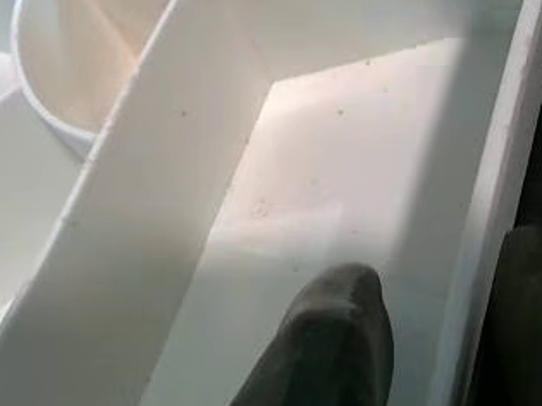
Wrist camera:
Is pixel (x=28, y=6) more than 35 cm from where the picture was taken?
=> No.
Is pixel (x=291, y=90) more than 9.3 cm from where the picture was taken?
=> Yes.
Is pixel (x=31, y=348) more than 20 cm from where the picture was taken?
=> No.
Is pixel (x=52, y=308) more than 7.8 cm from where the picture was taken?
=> Yes.
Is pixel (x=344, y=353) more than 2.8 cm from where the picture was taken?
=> Yes.
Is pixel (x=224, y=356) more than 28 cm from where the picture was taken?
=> No.
